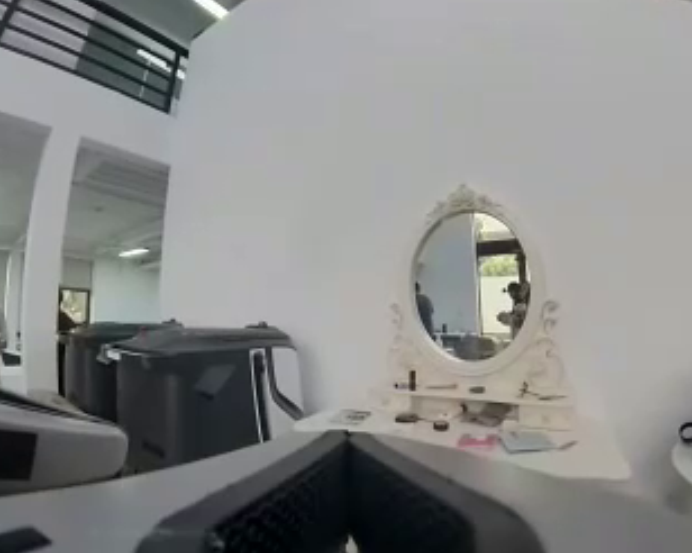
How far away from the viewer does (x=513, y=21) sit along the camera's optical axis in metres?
1.19

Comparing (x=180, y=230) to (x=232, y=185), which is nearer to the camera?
(x=232, y=185)

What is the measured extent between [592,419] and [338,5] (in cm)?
243.6

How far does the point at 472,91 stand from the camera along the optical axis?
126.9 cm

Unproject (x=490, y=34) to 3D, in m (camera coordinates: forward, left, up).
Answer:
(1.237, -0.634, 1.058)

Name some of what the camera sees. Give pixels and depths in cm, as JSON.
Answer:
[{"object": "dressing table", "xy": [486, 437], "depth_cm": 87.6}]

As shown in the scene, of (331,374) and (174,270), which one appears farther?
(174,270)

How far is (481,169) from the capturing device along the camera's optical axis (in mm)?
1228

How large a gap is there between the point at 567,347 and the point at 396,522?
120.4 centimetres

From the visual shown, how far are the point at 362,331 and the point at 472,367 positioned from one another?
48.6 cm

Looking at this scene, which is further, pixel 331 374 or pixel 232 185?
pixel 232 185

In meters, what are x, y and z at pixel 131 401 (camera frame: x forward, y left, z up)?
(1.034, 0.745, -0.434)

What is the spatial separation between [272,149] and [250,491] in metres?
2.03

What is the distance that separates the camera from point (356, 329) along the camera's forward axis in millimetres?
1476

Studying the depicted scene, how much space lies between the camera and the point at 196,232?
227.0 centimetres

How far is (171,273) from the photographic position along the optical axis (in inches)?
95.32

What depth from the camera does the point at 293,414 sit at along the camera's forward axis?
1344 millimetres

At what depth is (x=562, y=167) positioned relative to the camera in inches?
42.05
